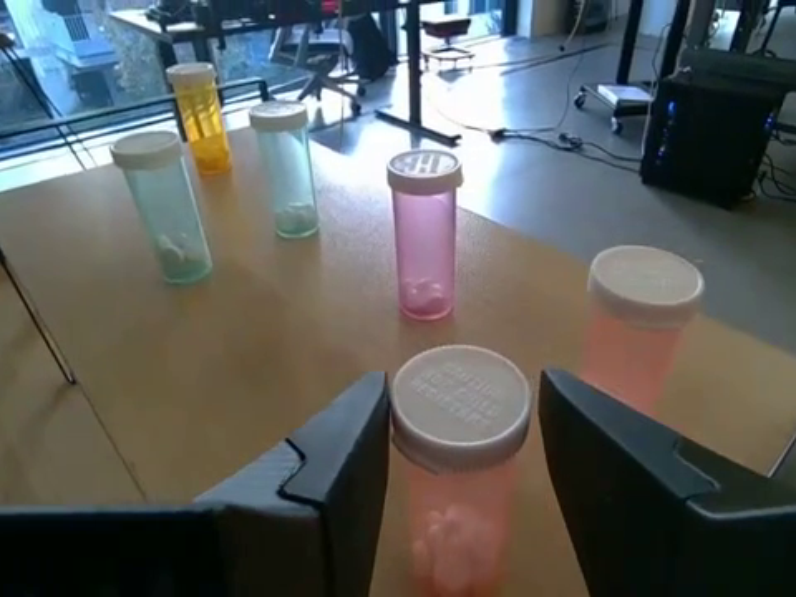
With y pointing up, when moving the mouse from the white cap at (461, 388) to the pink medicine bottle at (645, 282), is the vertical offset negative or positive? -> positive
Suppose a robot must pull the pink medicine bottle at (645, 282), not push it, so it ends up further off-centre in the image. Which side of the pink medicine bottle at (645, 282) should the gripper hold, left or right? -> right
If the white cap at (461, 388) were knocked directly away from the pink medicine bottle at (645, 282), would it slide toward the left or right edge of the picture? -> left
Would a line sliding down from the top of the photo reach the white cap at (461, 388) before the pink medicine bottle at (645, 282)? -> no
